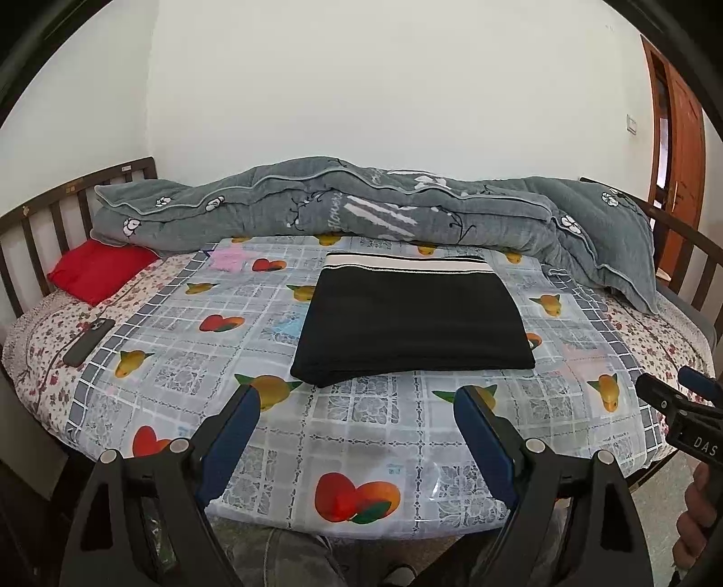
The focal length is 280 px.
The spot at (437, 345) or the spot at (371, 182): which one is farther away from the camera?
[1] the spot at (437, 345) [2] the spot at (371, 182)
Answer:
[2]
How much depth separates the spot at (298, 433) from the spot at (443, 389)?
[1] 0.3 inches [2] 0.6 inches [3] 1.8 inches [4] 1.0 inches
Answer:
[3]
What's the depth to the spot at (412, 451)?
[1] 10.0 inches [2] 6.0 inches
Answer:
[1]
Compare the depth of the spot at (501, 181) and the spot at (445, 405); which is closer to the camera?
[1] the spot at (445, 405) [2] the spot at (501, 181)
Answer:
[1]
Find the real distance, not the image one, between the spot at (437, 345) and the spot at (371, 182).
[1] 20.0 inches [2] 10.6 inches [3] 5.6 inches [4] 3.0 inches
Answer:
[1]
